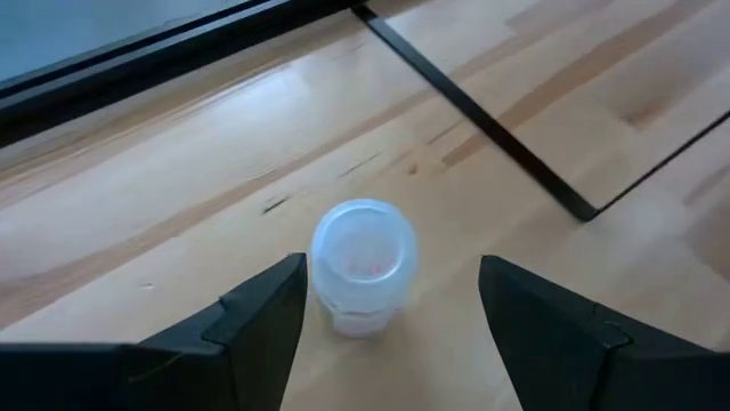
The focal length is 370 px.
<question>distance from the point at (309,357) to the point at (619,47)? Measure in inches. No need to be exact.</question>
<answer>I get 11 inches.</answer>
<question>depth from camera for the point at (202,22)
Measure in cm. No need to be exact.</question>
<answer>Roughly 22 centimeters.</answer>
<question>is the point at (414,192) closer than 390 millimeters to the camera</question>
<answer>Yes</answer>
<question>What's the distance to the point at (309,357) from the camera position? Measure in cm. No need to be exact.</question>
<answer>Depth: 15 centimeters.</answer>
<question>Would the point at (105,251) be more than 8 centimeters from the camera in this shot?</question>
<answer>Yes</answer>
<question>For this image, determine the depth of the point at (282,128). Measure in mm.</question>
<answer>I'd say 204 millimeters.</answer>
